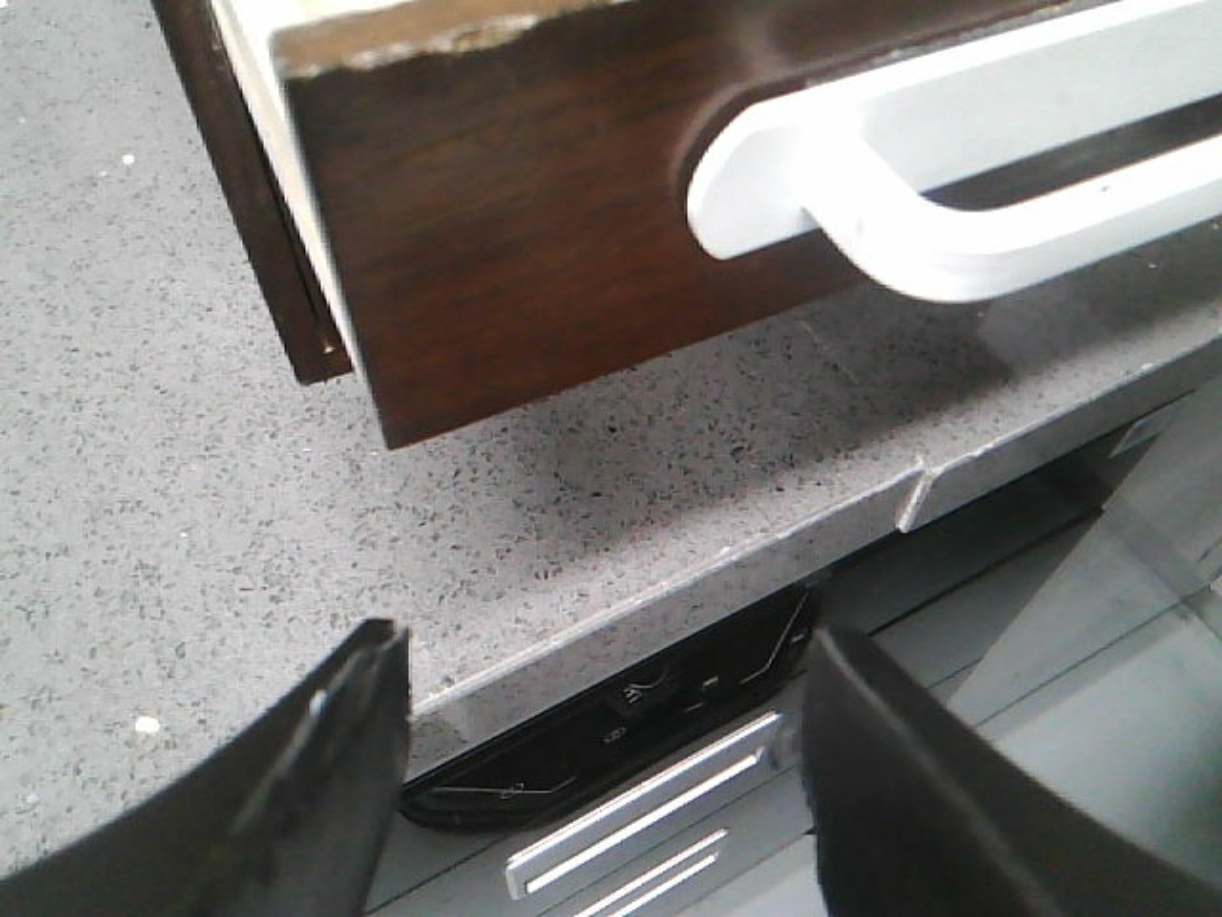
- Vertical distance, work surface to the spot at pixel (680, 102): 17 cm
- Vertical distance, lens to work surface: 25 cm
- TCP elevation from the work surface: 14 cm
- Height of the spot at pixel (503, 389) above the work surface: 12 cm
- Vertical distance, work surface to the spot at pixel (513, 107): 18 cm
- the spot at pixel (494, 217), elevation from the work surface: 16 cm
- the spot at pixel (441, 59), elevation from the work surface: 19 cm
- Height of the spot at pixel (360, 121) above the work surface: 18 cm
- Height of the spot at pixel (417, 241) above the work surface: 16 cm
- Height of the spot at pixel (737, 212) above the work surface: 15 cm
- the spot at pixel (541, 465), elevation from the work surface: 0 cm
